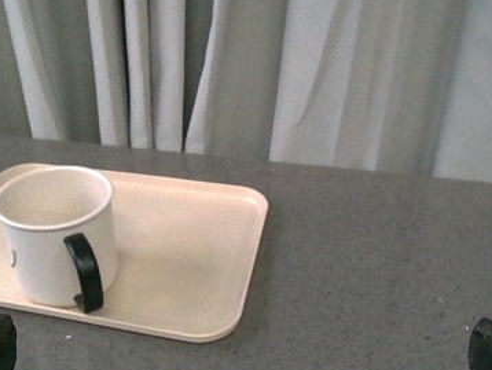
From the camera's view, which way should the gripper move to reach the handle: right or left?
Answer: left
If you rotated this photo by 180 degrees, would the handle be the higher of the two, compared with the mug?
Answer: yes
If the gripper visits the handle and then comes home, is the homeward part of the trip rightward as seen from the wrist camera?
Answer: yes
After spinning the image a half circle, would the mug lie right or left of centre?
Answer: right
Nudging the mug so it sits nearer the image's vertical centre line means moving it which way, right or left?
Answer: right
